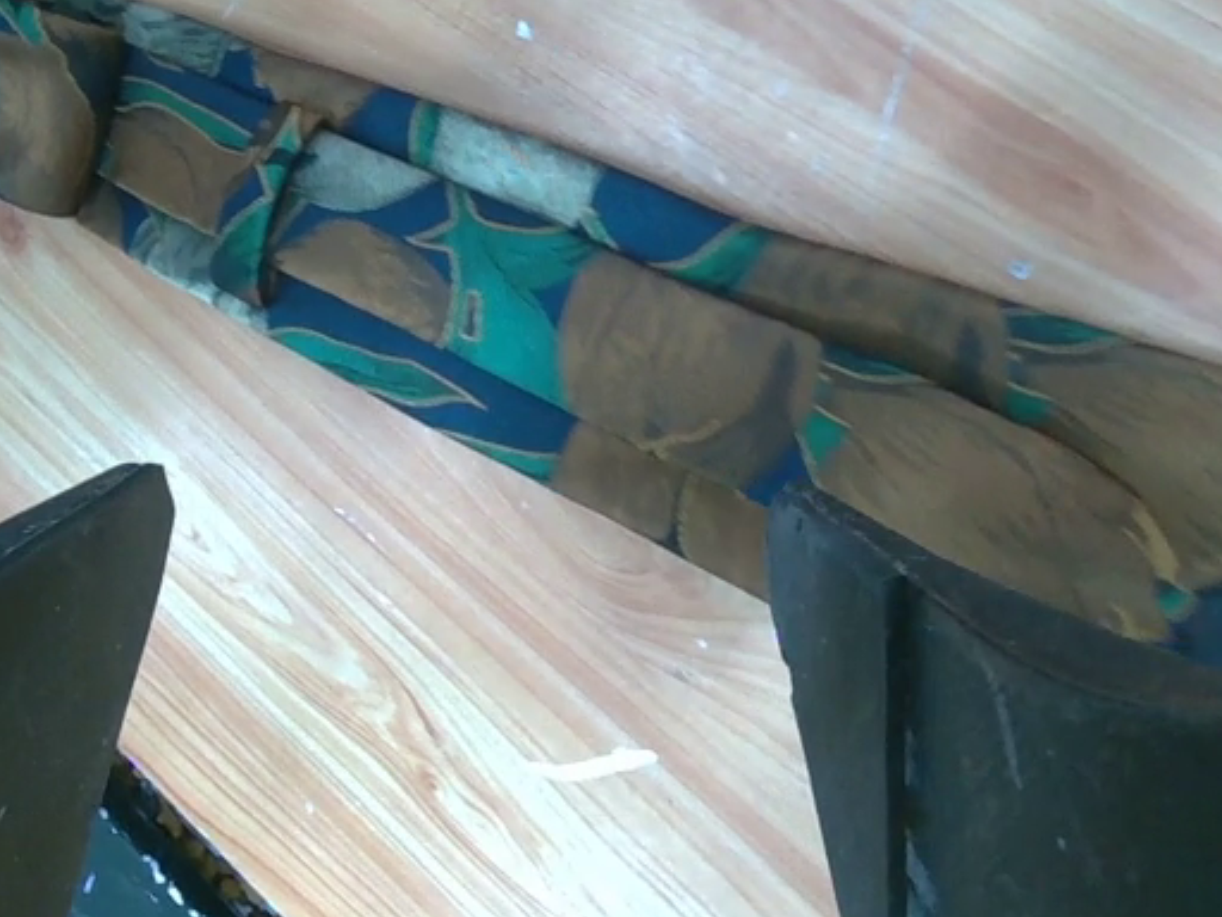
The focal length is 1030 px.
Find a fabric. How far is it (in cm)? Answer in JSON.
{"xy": [683, 361], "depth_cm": 19.4}
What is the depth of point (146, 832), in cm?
30.8
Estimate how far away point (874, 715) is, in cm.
10.3
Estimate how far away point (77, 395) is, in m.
0.282
